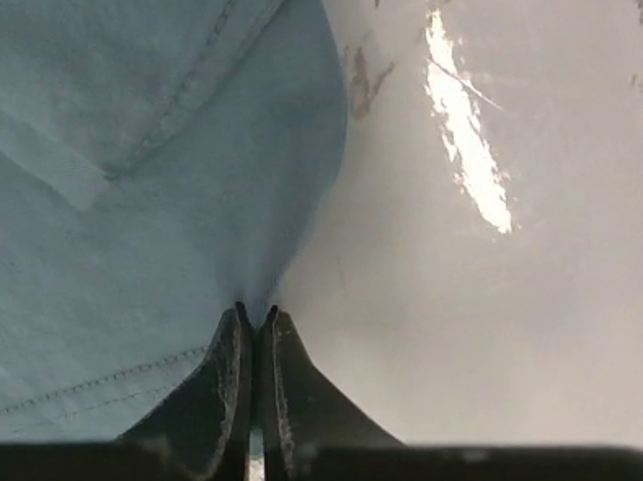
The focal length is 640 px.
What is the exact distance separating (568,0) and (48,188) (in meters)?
0.12

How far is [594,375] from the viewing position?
15.5 cm

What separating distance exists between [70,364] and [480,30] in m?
0.13

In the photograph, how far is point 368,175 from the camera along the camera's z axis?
0.14 metres

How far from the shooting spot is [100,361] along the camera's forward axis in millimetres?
160

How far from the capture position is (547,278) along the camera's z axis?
0.482 feet

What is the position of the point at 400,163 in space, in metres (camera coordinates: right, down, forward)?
(0.017, -0.016, 0.139)

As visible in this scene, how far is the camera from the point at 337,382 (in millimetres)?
159

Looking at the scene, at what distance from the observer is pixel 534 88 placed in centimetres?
13.2

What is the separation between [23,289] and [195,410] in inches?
3.48

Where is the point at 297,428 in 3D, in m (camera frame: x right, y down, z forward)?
(-0.003, 0.024, 0.081)

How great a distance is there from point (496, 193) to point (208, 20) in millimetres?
71

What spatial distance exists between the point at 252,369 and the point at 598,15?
9.4cm

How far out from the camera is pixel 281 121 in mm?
135

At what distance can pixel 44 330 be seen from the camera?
0.16 metres

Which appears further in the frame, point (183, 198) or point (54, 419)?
point (54, 419)

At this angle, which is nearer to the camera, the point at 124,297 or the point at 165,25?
the point at 165,25

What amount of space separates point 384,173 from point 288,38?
0.04 metres

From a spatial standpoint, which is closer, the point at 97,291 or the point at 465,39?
the point at 465,39

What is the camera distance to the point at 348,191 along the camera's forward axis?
5.57 inches

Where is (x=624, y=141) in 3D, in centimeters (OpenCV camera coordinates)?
(6.2, -2.0, 13.6)
